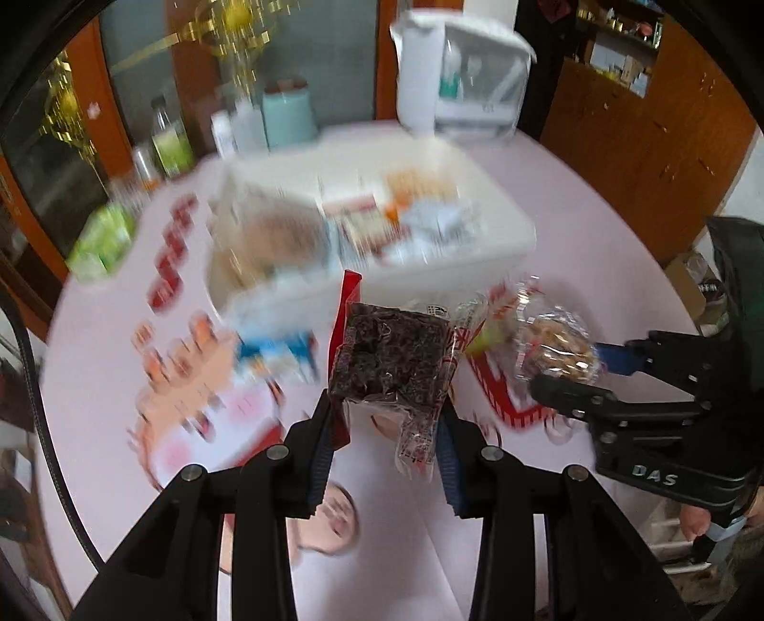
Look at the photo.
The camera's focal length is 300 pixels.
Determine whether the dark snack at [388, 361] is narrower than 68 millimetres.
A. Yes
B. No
A
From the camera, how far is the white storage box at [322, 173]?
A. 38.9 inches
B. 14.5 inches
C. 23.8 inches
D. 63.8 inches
B
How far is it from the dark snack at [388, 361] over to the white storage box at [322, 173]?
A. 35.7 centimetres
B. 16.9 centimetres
A
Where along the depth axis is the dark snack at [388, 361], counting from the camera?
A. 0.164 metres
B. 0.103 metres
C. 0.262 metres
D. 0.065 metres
B
